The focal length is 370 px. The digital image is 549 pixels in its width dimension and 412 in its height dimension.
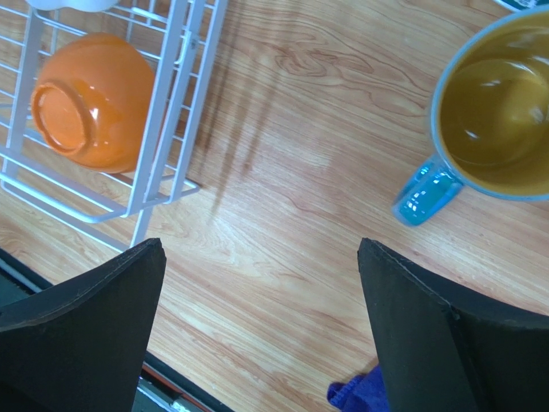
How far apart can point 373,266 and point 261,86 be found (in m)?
0.238

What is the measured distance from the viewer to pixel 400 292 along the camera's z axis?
104mm

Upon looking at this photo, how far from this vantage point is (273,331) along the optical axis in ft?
1.223

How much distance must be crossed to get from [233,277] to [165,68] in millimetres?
216

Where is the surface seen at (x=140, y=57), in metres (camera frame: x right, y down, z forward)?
(-0.106, -0.118, 0.287)

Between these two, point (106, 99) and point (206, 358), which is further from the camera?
point (206, 358)

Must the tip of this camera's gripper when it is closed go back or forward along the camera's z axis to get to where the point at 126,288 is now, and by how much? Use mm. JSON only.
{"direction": "back", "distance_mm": 42}

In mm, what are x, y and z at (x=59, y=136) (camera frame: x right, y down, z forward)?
(-165, -53, 275)

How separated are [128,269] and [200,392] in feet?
1.243

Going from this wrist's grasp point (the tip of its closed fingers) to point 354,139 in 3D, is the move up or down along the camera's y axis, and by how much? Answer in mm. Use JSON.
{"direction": "up", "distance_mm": 71}

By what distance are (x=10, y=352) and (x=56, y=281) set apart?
0.481 metres

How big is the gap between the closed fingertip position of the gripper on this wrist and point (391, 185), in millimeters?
189

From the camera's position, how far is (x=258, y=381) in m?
0.392

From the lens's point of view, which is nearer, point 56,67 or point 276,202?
point 56,67

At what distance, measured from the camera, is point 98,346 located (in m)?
0.089

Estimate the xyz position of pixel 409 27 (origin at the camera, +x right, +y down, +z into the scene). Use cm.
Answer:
(10.1, -13.4, 27.8)

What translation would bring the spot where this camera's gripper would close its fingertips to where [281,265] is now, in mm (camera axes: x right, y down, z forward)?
(12, 41, 205)

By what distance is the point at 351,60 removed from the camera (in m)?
0.297

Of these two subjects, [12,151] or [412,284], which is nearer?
[412,284]

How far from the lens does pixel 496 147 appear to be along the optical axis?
0.882 feet

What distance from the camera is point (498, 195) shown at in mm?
180

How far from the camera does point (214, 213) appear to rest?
0.368 m

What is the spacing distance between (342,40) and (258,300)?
0.819ft

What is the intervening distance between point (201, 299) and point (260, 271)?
8.1cm

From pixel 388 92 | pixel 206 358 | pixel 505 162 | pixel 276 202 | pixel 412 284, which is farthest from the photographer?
pixel 206 358

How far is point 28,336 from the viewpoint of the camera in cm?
6.3

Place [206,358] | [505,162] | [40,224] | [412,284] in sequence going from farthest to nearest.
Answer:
1. [40,224]
2. [206,358]
3. [505,162]
4. [412,284]
